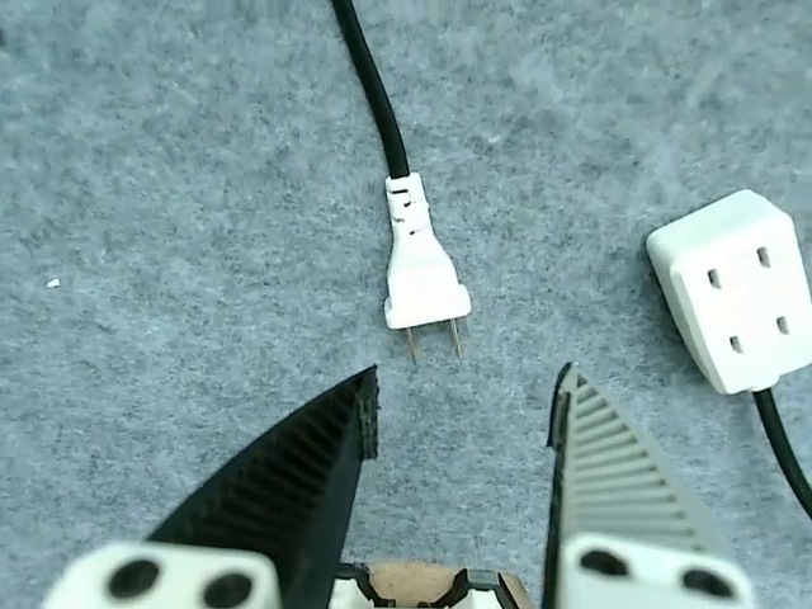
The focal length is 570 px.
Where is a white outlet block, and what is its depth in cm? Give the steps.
Location: (739, 291)
Edge pixels: (707, 206), (776, 380)
Apparent span = sqrt((776 - 707)**2 + (380 - 206)**2) = 187 px
Actual span ~ 5.0 cm
Distance from the camera = focal length * actual span / apparent span = 570 * 5.0 / 187 = 15.2 cm
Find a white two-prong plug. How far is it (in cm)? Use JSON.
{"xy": [425, 268], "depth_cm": 15.3}
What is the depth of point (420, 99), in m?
0.14
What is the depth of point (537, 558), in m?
0.21
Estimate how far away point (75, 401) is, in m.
0.18
